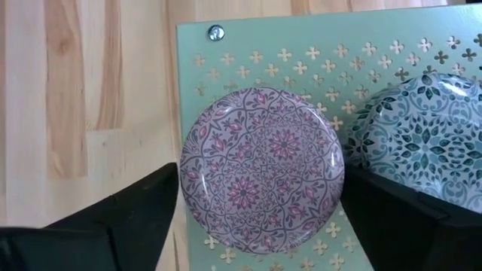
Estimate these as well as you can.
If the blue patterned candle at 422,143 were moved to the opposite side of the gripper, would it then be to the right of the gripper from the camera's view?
no
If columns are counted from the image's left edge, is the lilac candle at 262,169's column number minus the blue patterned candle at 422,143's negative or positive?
negative
